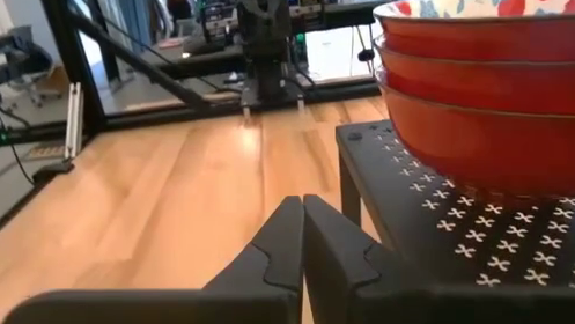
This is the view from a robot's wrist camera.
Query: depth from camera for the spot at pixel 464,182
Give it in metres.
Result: approx. 0.154 m
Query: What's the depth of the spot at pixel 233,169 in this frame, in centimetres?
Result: approx. 53.0 cm
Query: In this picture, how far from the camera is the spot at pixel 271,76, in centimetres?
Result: approx. 73.2 cm
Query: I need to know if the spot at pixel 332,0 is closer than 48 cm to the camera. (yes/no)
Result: no
